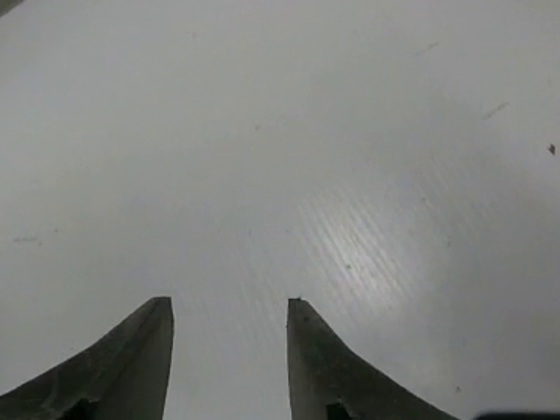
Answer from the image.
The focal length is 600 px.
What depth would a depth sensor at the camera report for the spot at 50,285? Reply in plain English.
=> 40.7 cm from the camera.
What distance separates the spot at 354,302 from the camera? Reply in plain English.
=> It's 32.9 cm away.
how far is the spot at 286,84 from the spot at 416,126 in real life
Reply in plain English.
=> My estimate is 9.9 cm.
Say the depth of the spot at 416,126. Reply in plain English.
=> Depth: 36.4 cm.
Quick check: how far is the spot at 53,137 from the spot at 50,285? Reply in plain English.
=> Somewhere around 13.1 cm.
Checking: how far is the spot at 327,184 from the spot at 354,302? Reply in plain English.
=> ~7.8 cm
